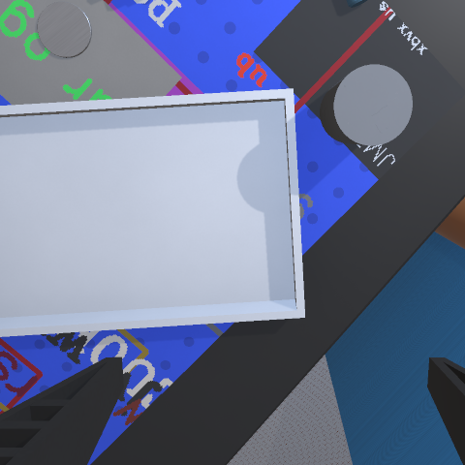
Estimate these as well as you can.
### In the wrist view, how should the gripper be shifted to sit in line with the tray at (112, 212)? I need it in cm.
Left by 8.4 cm, up by 1.0 cm.

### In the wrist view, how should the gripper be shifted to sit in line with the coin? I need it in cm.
Left by 10.2 cm, up by 9.9 cm.

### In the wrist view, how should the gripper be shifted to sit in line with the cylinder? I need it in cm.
Right by 3.6 cm, up by 6.1 cm.

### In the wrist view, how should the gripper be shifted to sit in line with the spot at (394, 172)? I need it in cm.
Right by 6.2 cm, up by 3.0 cm.

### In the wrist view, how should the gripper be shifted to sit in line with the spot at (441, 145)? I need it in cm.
Right by 8.5 cm, up by 4.4 cm.

